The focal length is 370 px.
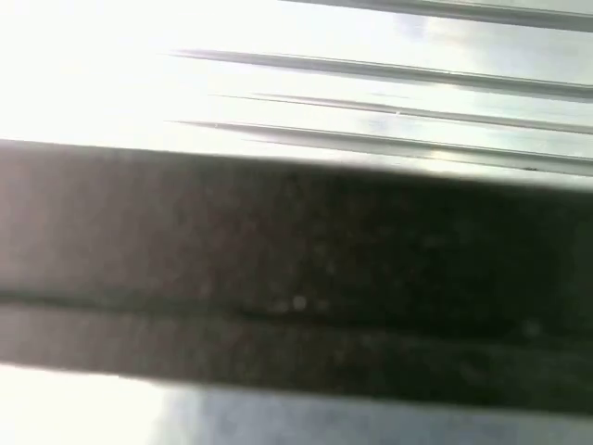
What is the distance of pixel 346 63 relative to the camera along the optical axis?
0.648 feet

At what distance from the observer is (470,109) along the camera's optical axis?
196 millimetres

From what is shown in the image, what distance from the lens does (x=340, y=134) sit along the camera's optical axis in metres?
0.197

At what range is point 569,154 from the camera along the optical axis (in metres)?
0.194

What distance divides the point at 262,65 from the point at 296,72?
0.062ft

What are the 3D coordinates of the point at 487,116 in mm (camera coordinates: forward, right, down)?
(195, 103, -59)

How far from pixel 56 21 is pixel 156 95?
2.68 inches

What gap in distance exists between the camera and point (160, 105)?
19.8cm

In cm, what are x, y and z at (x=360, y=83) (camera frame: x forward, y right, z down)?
(19.7, 3.6, -7.7)

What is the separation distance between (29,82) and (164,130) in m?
0.078

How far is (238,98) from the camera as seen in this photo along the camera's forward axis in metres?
0.199

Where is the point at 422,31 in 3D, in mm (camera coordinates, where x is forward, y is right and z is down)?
(197, 69, -105)

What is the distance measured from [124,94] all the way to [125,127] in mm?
18

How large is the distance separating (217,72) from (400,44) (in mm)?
100

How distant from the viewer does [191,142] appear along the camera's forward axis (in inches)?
7.78

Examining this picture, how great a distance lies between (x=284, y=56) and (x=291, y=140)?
0.152 feet

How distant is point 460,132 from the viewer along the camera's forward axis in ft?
0.643

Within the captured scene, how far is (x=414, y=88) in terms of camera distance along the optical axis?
0.645 ft
